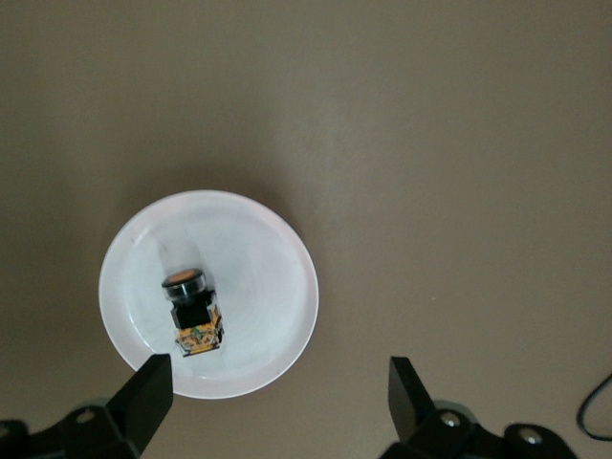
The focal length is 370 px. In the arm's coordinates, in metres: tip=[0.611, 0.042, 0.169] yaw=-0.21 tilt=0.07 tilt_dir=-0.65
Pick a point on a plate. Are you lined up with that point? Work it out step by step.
Plate: pixel (263, 277)
Going straight down, the gripper lands at: (282, 273)
Offset right in the picture ≈ -0.016 m
Offset up in the picture ≈ -0.005 m
Picture right, in the arm's axes = (cos(yaw), sin(yaw)) = (cos(-0.21), sin(-0.21)) = (0.978, -0.208)
Picture up, in the arm's axes = (-sin(yaw), cos(yaw)) = (0.208, 0.978)
Move = offset right × picture right + offset up × picture up = -0.016 × (0.978, -0.208) + (-0.005) × (0.208, 0.978) = (-0.017, -0.002) m
Target = tip + move = (0.611, 0.042) + (-0.017, -0.002) = (0.594, 0.040) m
Distance to move = √((-0.017)² + (-0.002)²) = 0.017 m
Lined up (within 0.02 m)? 0.017 < 0.02, so yes
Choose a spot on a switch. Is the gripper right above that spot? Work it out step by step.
Switch: pixel (191, 311)
Going straight down, the gripper lands at: (282, 273)
Offset right in the picture ≈ -0.073 m
Offset up in the picture ≈ -0.023 m
Picture right, in the arm's axes = (cos(yaw), sin(yaw)) = (cos(-0.21), sin(-0.21)) = (0.978, -0.208)
Picture up, in the arm's axes = (-sin(yaw), cos(yaw)) = (0.208, 0.978)
Move = offset right × picture right + offset up × picture up = -0.073 × (0.978, -0.208) + (-0.023) × (0.208, 0.978) = (-0.076, -0.007) m
Target = tip + move = (0.611, 0.042) + (-0.076, -0.007) = (0.535, 0.035) m
Distance to move = √((-0.076)² + (-0.007)²) = 0.076 m
Lined up (within 0.02 m)? 0.076 ≥ 0.02, so no
